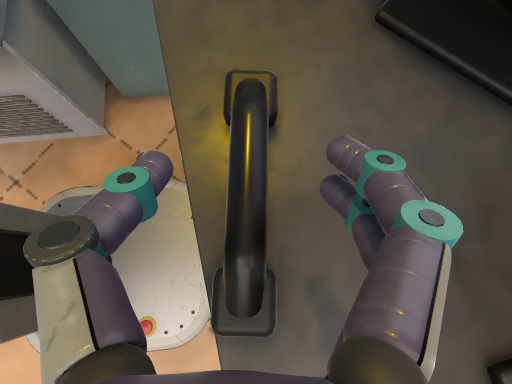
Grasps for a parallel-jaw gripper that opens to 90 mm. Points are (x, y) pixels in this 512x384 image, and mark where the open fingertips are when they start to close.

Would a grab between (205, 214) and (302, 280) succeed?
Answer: Yes

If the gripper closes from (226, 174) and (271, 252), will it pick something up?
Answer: No

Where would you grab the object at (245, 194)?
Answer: [[214, 189], [281, 191]]

